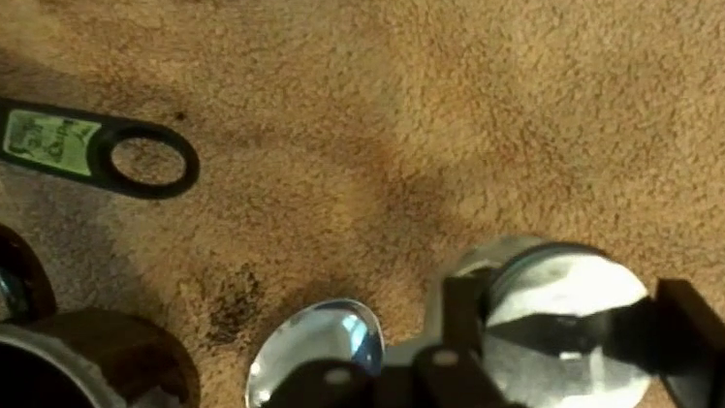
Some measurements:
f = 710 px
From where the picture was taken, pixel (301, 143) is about 261 mm away.
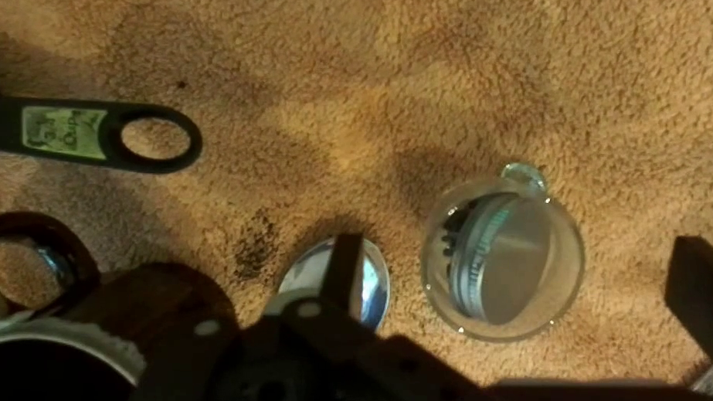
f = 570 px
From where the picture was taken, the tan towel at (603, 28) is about 211 mm away.
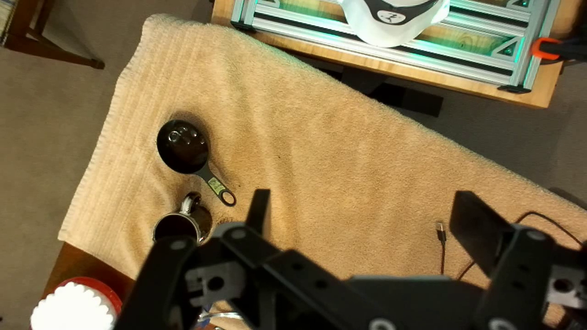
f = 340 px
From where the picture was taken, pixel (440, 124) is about 1334 mm away.
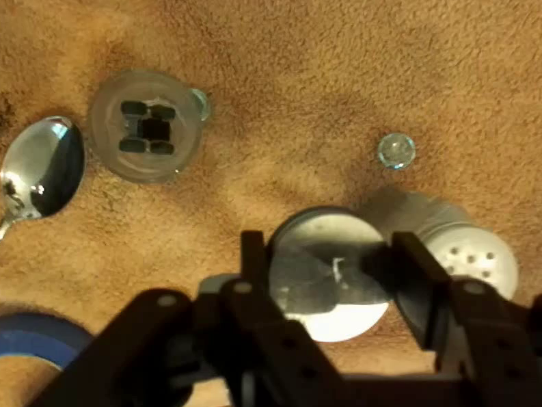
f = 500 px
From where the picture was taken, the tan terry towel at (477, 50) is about 287 mm away.
